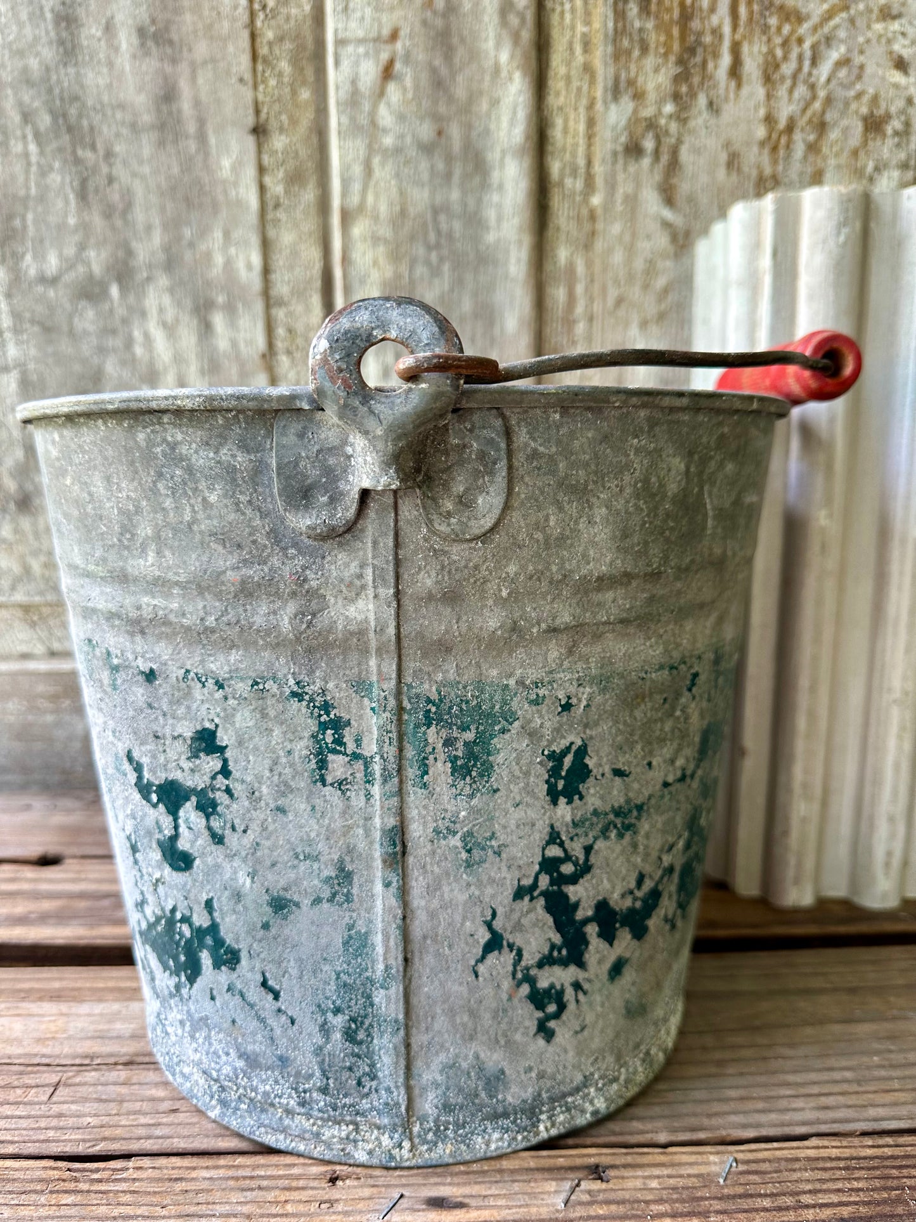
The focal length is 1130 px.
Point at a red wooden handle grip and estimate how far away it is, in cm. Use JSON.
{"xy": [800, 377], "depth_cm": 43.3}
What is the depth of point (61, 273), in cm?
60.2
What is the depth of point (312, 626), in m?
0.356
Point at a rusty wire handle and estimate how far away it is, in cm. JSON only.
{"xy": [599, 359], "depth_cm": 35.1}
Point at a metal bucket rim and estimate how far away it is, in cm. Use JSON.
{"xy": [468, 396], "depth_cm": 33.2}
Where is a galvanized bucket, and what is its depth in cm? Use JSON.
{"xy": [406, 732], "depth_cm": 36.1}
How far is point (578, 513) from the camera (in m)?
0.354
